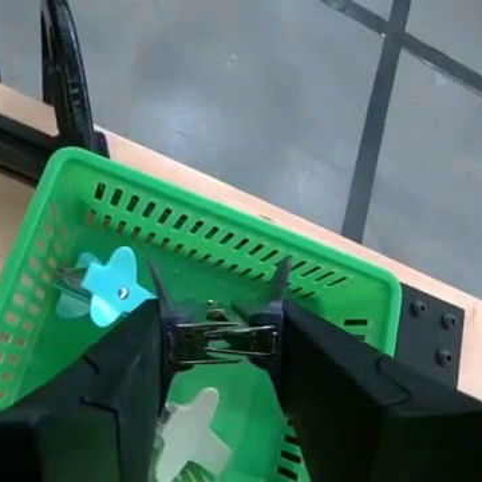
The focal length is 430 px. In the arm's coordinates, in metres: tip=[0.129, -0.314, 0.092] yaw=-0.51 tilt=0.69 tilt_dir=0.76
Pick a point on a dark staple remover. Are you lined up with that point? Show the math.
Dark staple remover: at (217, 340)
Where the gripper would land if lowered vertically: (224, 315)
Gap right in the image ≈ -0.006 m
Gap up in the image ≈ -0.007 m
Image right, in the arm's axes = (cos(yaw), sin(yaw)) = (cos(-0.51), sin(-0.51)) = (0.873, -0.488)
Image up, in the arm's axes = (-sin(yaw), cos(yaw)) = (0.488, 0.873)
Move = gap right × image right + gap up × image up = -0.006 × (0.873, -0.488) + (-0.007) × (0.488, 0.873) = (-0.009, -0.003) m
Goal = tip + move = (0.129, -0.314) + (-0.009, -0.003) = (0.120, -0.317) m
Distance to move = √((-0.009)² + (-0.003)²) = 0.009 m
Lined up (within 0.02 m)? 0.009 < 0.02, so yes
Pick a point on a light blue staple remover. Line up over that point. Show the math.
Light blue staple remover: at (109, 291)
Where the gripper would land if lowered vertically: (224, 315)
Gap right in the image ≈ -0.023 m
Gap up in the image ≈ 0.019 m
Image right, in the arm's axes = (cos(yaw), sin(yaw)) = (cos(-0.51), sin(-0.51)) = (0.873, -0.488)
Image up, in the arm's axes = (-sin(yaw), cos(yaw)) = (0.488, 0.873)
Move = gap right × image right + gap up × image up = -0.023 × (0.873, -0.488) + 0.019 × (0.488, 0.873) = (-0.011, 0.028) m
Goal = tip + move = (0.129, -0.314) + (-0.011, 0.028) = (0.118, -0.286) m
Distance to move = √((-0.011)² + 0.028²) = 0.030 m
Lined up before the move (within 0.02 m)? 0.030 ≥ 0.02, so no
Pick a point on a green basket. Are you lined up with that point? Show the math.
Green basket: at (34, 308)
Where the gripper would land if lowered vertically: (224, 315)
Gap right in the image ≈ -0.053 m
Gap up in the image ≈ 0.011 m
Image right, in the arm's axes = (cos(yaw), sin(yaw)) = (cos(-0.51), sin(-0.51)) = (0.873, -0.488)
Image up, in the arm's axes = (-sin(yaw), cos(yaw)) = (0.488, 0.873)
Move = gap right × image right + gap up × image up = -0.053 × (0.873, -0.488) + 0.011 × (0.488, 0.873) = (-0.041, 0.035) m
Goal = tip + move = (0.129, -0.314) + (-0.041, 0.035) = (0.088, -0.279) m
Distance to move = √((-0.041)² + 0.035²) = 0.054 m
Lined up (within 0.02 m)? 0.054 ≥ 0.02, so no
